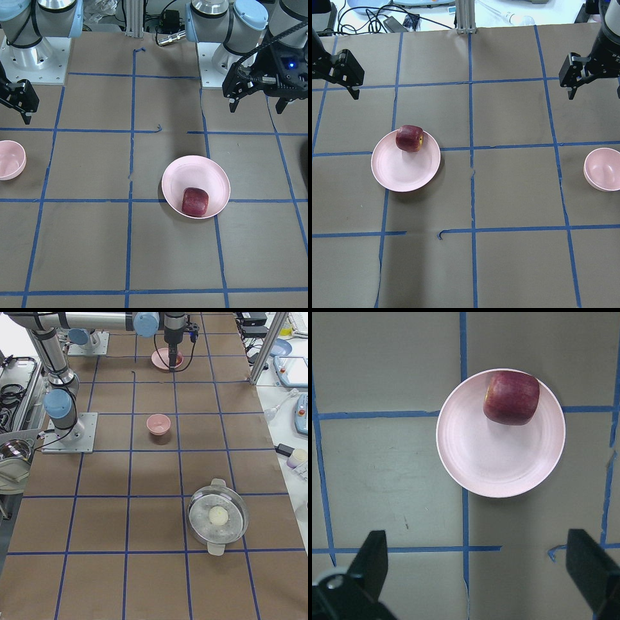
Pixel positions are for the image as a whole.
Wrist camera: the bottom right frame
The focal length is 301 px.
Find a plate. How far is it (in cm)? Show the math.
Position in the image: (500, 459)
Edge pixels: (443, 406), (558, 461)
Size in the image = √((558 − 443)² + (461 − 406)²) = 127 px
Actual size ≈ 19.8 cm
Distance = focal length × actual size ÷ size in the image = 301 × 19.8 ÷ 127 = 46.9 cm
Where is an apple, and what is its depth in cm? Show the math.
Position in the image: (511, 398)
Edge pixels: (505, 424), (518, 371)
Size in the image = √((518 − 505)² + (424 − 371)²) = 55 px
Actual size ≈ 7.3 cm
Distance = focal length × actual size ÷ size in the image = 301 × 7.3 ÷ 55 = 40.0 cm
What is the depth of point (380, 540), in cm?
13.2
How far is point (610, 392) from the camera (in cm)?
47.0
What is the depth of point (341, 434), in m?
0.490
